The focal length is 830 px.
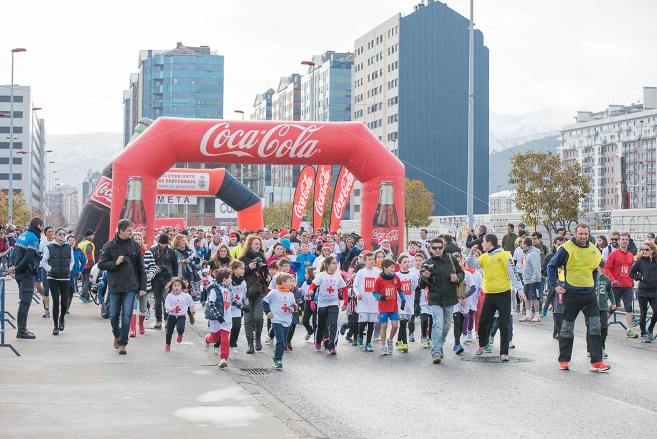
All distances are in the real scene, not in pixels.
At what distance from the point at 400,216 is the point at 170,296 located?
543 inches

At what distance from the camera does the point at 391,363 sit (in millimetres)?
11266

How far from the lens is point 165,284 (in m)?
14.6

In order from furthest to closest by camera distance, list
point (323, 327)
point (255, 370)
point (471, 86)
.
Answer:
1. point (471, 86)
2. point (323, 327)
3. point (255, 370)

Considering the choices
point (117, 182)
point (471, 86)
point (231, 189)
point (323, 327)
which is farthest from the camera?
point (231, 189)

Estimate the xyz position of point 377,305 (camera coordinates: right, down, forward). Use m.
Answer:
(0.74, 1.29, 12.57)

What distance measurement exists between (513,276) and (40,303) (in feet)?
42.0

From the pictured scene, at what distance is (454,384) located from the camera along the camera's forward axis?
9539 millimetres

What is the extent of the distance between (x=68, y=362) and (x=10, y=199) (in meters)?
56.9

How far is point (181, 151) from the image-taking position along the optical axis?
953 inches

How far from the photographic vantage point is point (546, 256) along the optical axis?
1672 centimetres

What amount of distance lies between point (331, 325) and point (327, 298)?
1.27 feet

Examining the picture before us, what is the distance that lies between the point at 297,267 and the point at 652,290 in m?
6.36

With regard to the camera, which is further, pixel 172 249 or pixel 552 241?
pixel 552 241

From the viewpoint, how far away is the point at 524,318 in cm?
1727

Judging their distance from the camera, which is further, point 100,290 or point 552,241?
point 552,241

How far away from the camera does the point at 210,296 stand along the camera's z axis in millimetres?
10828

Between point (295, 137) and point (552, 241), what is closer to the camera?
point (295, 137)

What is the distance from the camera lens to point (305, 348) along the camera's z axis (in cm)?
1289

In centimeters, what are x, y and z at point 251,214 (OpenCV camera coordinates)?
(-352, -24, 3806)

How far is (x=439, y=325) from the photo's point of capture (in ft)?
37.5

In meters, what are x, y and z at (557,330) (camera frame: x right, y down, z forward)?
(3.80, 1.84, 13.86)

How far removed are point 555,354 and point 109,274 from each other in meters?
6.44
